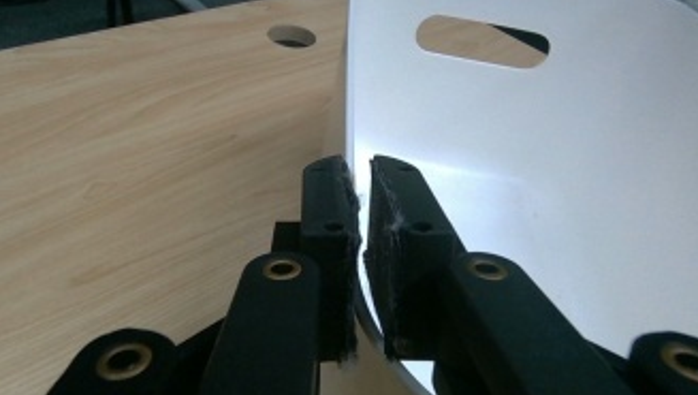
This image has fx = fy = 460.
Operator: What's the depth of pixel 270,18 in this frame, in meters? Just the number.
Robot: 0.485
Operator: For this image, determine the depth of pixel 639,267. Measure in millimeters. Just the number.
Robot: 252
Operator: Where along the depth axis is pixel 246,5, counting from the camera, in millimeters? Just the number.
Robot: 498
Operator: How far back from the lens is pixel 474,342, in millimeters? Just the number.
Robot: 63
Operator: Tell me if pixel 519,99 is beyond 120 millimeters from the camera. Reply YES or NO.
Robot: YES
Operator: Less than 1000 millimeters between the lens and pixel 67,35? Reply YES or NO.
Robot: NO
